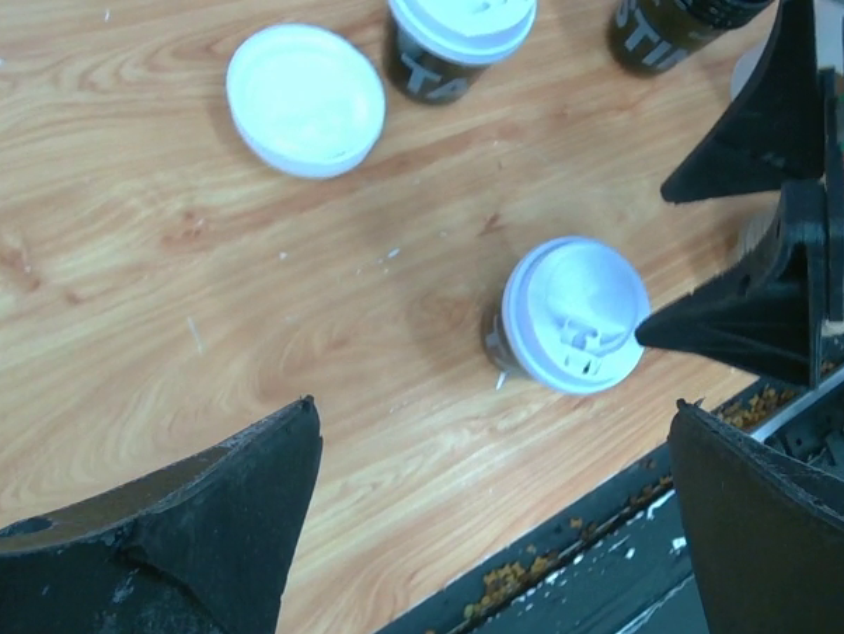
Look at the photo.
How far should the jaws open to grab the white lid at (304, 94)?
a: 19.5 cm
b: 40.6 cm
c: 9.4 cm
c
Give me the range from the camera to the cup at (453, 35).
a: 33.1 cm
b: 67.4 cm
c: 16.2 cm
a
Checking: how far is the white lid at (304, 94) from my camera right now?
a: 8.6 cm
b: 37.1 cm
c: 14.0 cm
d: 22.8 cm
b
